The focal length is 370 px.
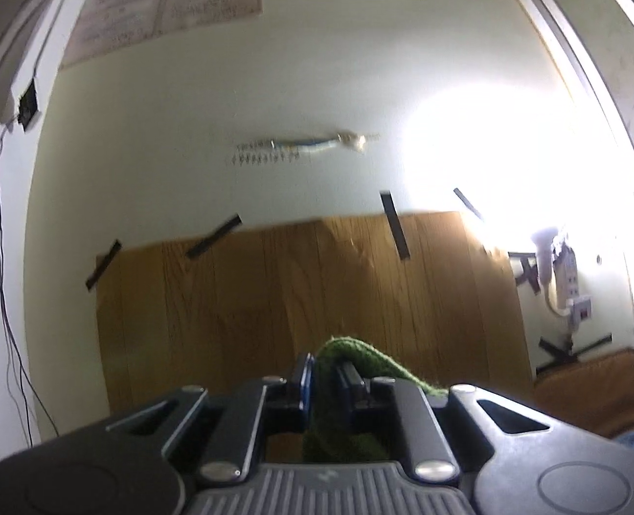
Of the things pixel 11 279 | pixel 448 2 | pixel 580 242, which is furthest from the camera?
pixel 448 2

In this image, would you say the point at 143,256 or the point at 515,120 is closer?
the point at 143,256

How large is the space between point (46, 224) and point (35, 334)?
0.220 m

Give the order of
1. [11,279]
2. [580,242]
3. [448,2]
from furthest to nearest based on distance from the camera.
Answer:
[448,2] → [580,242] → [11,279]

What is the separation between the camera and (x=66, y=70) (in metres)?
0.667

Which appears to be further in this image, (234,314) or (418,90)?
(418,90)

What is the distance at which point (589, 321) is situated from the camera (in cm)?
61.9

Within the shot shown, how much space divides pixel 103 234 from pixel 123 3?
0.685m

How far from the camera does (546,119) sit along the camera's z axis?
2.317 ft

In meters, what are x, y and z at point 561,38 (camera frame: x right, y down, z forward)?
(0.693, -0.644, 0.739)

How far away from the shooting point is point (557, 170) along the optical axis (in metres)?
0.680

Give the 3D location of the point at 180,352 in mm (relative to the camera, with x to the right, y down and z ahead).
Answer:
(-219, 150, 547)

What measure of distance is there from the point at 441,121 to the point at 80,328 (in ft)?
2.606

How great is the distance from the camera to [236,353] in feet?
1.814

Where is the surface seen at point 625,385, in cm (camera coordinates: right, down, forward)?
(70.4, 27.8, 57.5)

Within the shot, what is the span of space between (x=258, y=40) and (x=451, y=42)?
450mm

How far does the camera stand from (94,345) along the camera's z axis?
55.1 cm

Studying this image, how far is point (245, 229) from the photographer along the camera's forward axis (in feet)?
1.968

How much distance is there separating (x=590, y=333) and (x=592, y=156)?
1.427ft

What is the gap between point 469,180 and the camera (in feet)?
2.149

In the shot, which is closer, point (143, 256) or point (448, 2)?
point (143, 256)

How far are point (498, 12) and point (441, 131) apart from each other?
53.7 cm

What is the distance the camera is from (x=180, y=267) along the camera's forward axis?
574 millimetres
